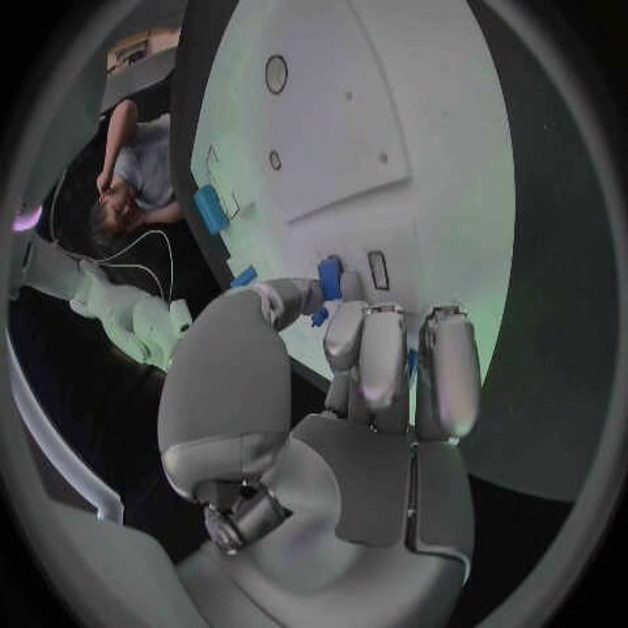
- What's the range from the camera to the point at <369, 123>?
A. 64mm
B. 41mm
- A
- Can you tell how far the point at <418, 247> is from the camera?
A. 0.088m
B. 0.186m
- A
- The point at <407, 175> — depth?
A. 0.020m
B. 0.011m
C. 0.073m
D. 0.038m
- C
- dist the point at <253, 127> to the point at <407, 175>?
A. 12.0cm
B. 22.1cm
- A
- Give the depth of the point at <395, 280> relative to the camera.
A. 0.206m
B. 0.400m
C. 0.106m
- C
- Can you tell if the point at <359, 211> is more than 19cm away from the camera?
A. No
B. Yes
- A
